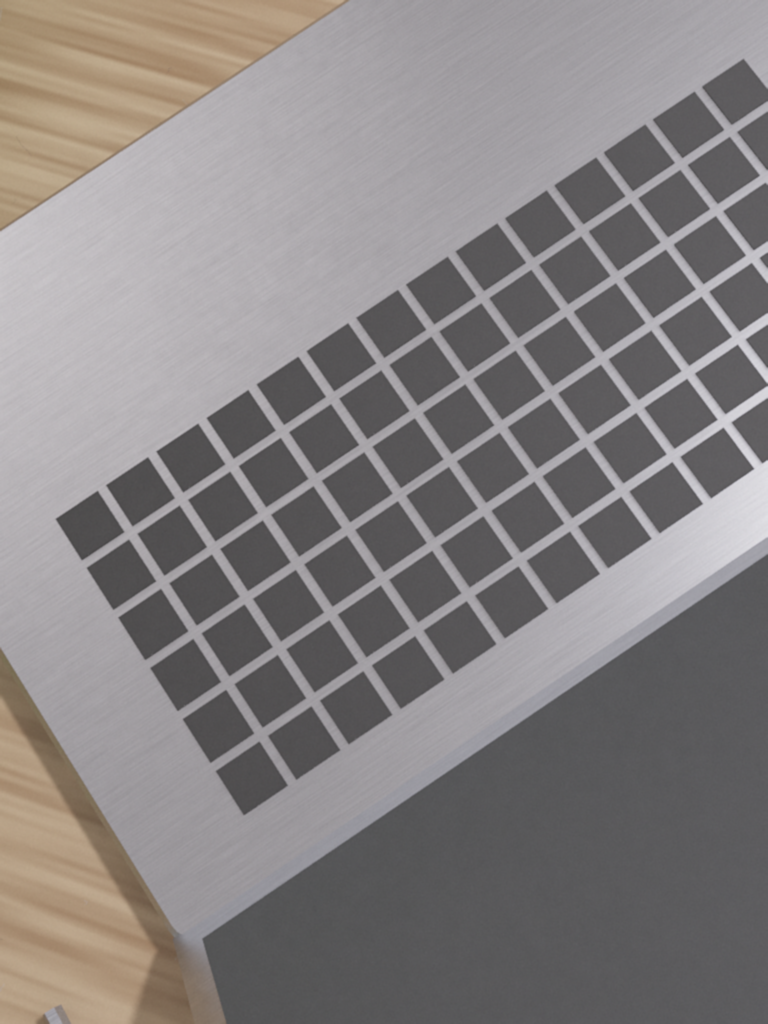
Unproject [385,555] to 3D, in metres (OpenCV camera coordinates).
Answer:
(0.000, 0.013, 0.588)

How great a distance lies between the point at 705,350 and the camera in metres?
0.591

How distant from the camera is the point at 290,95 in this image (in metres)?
0.624

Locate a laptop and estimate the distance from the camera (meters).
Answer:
[416,514], 0.591 meters

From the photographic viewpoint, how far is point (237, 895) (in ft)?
1.876

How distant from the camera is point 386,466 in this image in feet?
1.948

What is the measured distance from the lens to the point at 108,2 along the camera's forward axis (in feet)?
2.137

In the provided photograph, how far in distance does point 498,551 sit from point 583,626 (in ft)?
0.113

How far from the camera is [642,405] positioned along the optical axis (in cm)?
59.1

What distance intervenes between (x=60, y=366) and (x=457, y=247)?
13.2 cm

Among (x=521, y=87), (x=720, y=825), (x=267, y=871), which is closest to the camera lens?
(x=720, y=825)

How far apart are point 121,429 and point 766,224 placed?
8.37 inches

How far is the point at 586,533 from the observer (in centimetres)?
58.3

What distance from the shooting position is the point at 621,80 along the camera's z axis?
61.4cm

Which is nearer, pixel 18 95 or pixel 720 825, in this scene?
pixel 720 825

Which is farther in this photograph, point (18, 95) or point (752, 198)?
point (18, 95)

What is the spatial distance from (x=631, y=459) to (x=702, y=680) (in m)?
0.085

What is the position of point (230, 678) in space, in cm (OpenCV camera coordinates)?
(-4.7, 5.1, 58.6)
